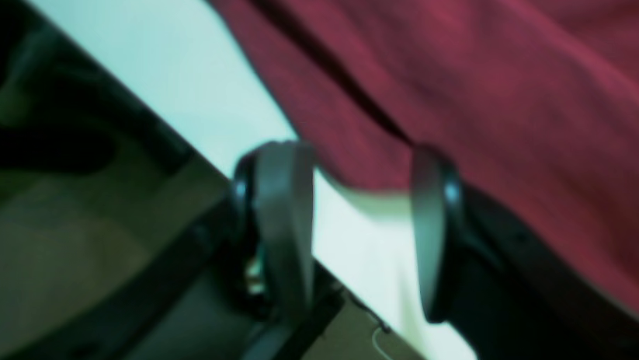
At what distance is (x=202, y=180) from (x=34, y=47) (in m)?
0.508

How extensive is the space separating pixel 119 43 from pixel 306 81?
80mm

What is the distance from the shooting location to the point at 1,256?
3.652ft

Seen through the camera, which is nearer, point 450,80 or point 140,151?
point 450,80

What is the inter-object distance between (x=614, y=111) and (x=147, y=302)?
0.160m

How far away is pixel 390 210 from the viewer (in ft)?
0.549

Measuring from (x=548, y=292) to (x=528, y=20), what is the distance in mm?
129

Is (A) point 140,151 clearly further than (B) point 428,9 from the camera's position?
Yes

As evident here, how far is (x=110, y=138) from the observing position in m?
1.034

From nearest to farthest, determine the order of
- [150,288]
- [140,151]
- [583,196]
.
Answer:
[150,288] → [583,196] → [140,151]

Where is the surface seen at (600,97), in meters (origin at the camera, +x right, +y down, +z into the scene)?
(0.102, -0.030, 0.147)

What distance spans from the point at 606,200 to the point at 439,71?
0.079m

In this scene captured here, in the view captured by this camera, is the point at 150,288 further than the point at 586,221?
No

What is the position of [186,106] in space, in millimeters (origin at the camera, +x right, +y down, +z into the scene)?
(-54, -30, 184)

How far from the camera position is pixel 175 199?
3.294 ft

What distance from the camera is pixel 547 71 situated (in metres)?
0.153

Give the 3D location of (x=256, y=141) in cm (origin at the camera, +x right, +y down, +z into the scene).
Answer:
(-2.5, -1.6, 17.9)

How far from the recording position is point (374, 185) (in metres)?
0.169

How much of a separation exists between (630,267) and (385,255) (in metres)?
0.093

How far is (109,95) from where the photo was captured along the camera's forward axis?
102.4 centimetres

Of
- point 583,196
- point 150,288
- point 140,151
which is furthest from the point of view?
point 140,151

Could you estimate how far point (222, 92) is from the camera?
0.593 feet

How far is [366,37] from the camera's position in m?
0.170
